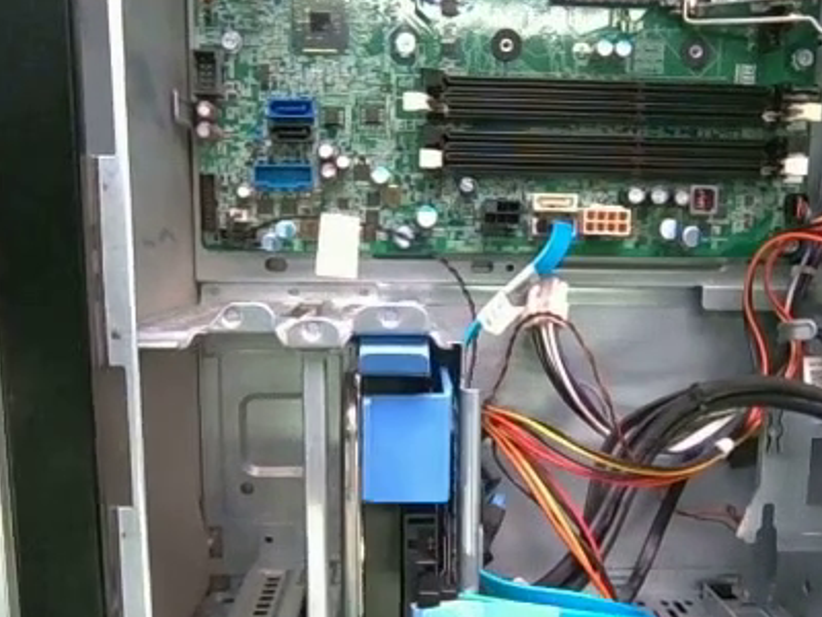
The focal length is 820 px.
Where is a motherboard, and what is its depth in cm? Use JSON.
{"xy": [451, 62], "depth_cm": 31.7}
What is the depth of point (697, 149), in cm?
32.4
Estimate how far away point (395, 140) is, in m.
0.320
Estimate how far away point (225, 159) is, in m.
0.318
